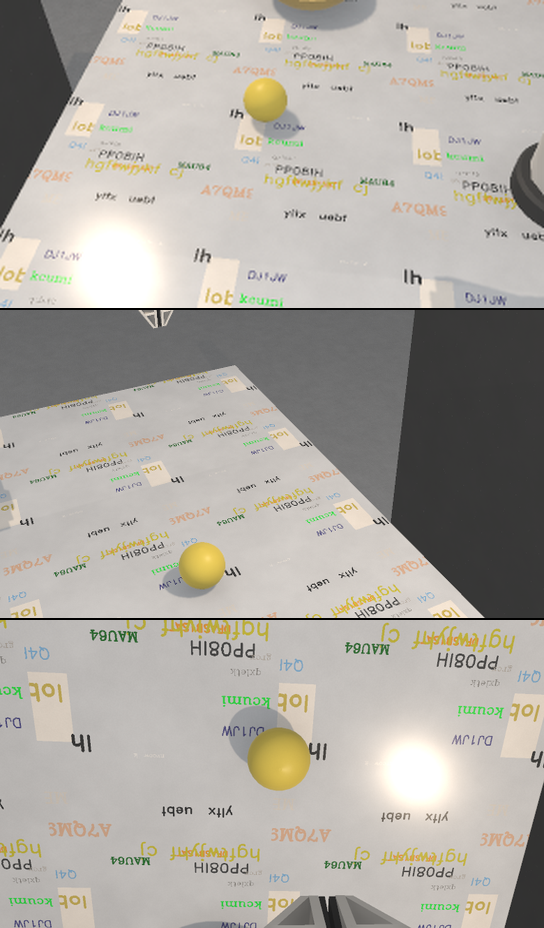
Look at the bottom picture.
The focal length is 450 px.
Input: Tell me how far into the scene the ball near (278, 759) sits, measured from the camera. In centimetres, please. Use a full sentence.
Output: In camera coordinates, the ball near (278, 759) has a depth of 26.7 centimetres.
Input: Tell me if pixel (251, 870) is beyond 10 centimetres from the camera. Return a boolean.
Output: true
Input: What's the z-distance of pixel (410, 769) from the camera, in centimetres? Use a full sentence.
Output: Seen from the camera, pixel (410, 769) lies at a depth of 31.3 centimetres.
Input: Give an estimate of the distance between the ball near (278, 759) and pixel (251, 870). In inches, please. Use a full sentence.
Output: distance from the ball near (278, 759) to pixel (251, 870) is roughly 4.2 inches
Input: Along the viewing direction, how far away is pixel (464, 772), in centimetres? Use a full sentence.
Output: Looking through the camera, pixel (464, 772) is about 31.5 centimetres away.
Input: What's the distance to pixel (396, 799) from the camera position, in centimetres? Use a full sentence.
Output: Pixel (396, 799) lies at roughly 32.1 centimetres from the camera.
